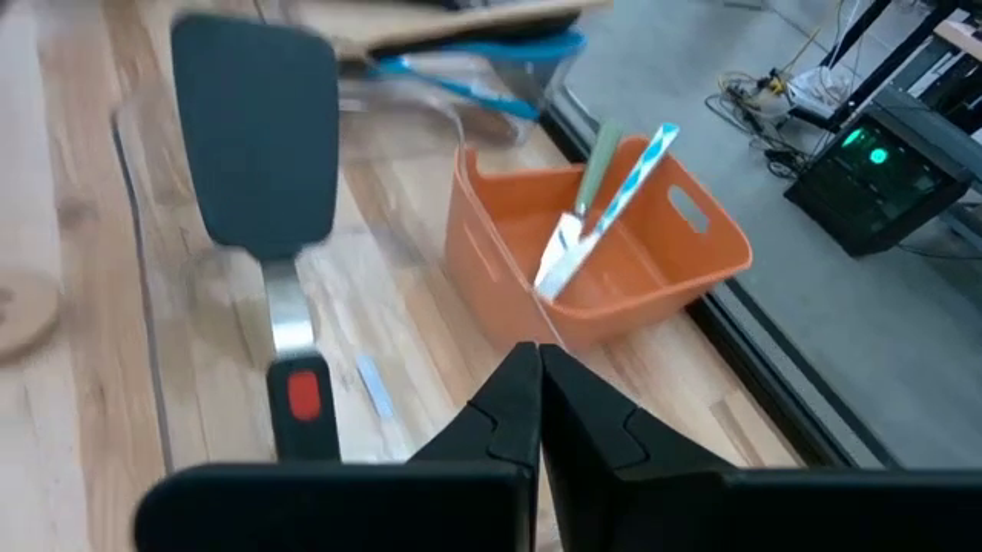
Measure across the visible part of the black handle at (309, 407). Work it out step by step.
Real size ~ 2.4 cm
Edge pixels: (272, 413), (331, 405)
Size in pixels = sqrt((331 - 272)**2 + (413 - 405)**2) = 60 px
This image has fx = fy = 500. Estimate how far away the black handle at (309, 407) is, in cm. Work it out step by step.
Depth = focal length * real size / size in pixels = 500 * 2.4 / 60 = 20.0 cm
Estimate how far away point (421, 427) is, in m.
0.29
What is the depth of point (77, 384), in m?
0.24
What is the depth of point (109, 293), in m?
0.27
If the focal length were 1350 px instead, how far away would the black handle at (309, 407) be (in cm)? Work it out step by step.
Depth = focal length * real size / size in pixels = 1350 * 2.4 / 60 = 54.0 cm
